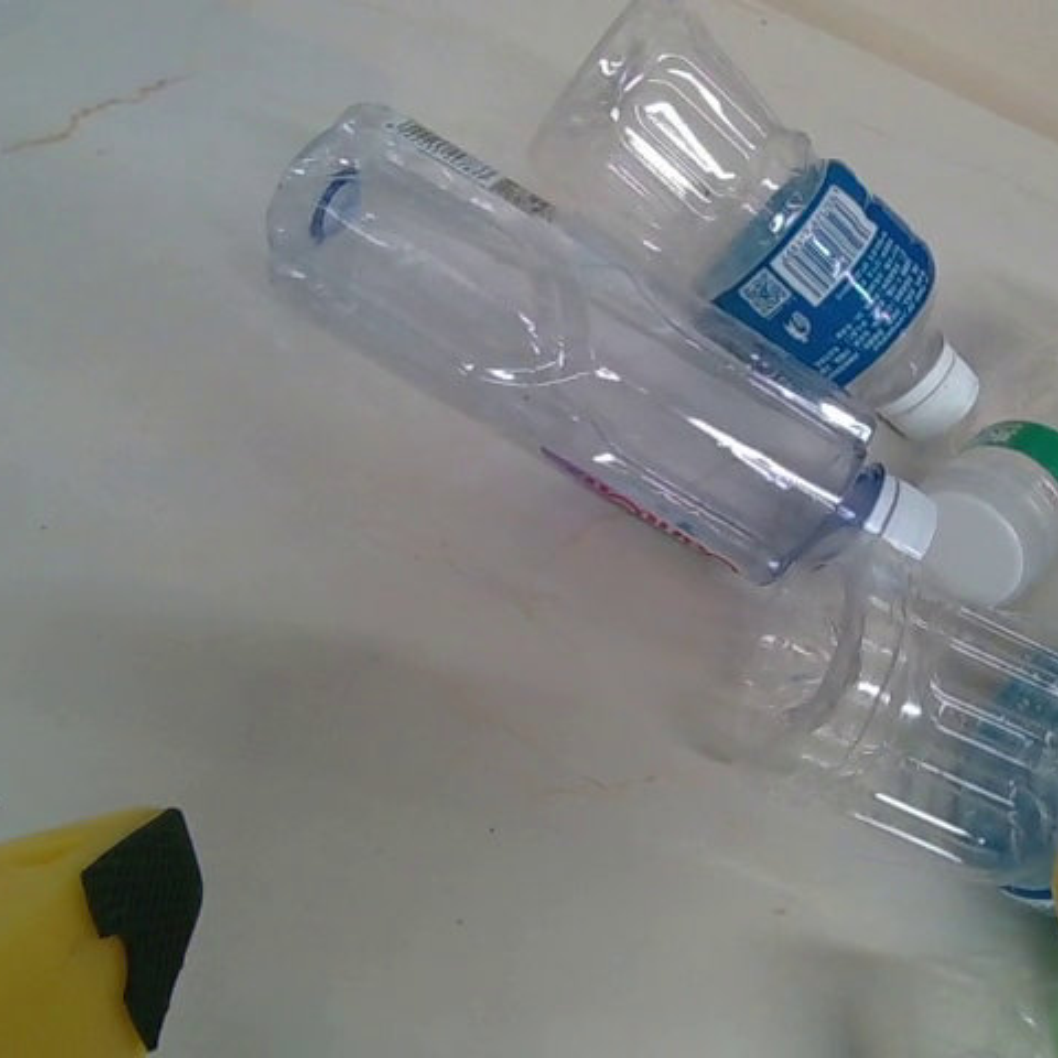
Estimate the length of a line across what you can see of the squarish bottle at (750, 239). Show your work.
Physical size ≈ 15.7 cm
Endpoints: (579, 70), (944, 431)
Size in pixels = √((944 - 579)² + (431 - 70)²) = 513 px
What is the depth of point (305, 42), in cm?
29.5
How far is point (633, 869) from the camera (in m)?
0.194
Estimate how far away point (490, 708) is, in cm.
20.1
